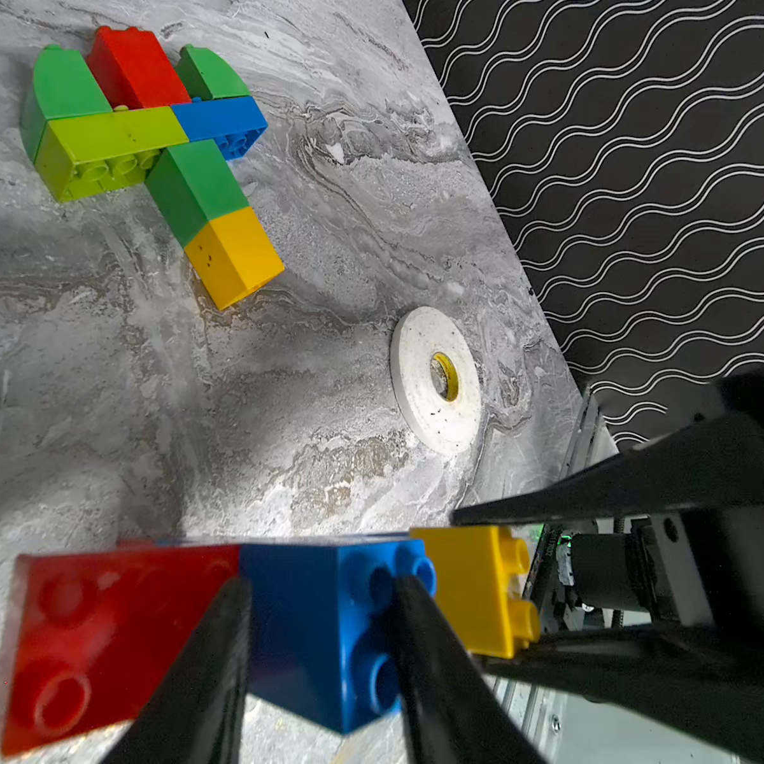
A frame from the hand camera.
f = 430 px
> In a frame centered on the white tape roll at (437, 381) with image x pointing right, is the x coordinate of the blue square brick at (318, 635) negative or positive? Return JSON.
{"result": "negative"}
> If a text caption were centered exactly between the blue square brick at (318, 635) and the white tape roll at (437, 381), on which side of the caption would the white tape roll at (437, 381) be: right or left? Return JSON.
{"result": "right"}
